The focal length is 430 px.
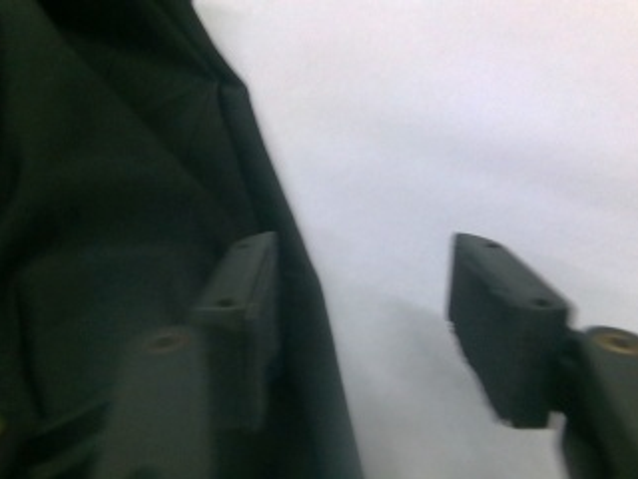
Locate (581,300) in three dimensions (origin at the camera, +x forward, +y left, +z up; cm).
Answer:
(12.6, -7.7, -1.8)

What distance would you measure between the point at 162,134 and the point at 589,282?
16.3 cm

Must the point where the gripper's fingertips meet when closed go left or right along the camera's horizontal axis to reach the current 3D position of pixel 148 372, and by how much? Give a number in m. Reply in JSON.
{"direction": "left", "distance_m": 0.034}

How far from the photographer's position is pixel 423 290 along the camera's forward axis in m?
0.133

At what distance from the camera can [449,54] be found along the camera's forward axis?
17.9cm

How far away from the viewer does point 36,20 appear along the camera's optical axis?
197 mm

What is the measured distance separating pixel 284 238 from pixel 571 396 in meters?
0.096

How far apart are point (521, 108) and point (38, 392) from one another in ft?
0.594

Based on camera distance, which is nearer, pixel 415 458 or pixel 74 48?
pixel 415 458

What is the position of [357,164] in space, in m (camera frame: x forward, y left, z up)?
(0.158, -0.014, 0.027)

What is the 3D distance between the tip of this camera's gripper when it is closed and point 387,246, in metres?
0.032

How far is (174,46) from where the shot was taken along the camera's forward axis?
19.2cm

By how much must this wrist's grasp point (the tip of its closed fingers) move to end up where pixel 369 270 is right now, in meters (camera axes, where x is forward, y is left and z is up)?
(0.026, -0.006, -0.003)

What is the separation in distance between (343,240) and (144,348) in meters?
0.087

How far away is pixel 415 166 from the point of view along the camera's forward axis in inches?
6.07

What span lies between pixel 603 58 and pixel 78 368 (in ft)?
0.703

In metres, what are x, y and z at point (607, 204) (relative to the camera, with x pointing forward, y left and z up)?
(0.140, -0.094, 0.011)

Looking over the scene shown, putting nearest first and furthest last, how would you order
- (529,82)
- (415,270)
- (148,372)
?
(148,372) → (415,270) → (529,82)

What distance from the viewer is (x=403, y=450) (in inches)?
4.47

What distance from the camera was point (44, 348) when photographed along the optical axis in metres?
0.124

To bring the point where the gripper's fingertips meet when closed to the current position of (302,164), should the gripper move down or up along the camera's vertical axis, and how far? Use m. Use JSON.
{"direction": "up", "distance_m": 0.034}

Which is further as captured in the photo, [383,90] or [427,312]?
[383,90]

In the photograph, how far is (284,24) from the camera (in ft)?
0.651

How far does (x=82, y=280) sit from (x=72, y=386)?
3.8 centimetres

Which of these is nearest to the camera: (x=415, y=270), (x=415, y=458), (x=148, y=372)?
(x=148, y=372)

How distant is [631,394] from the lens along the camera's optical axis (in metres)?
0.056

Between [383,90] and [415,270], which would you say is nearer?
[415,270]
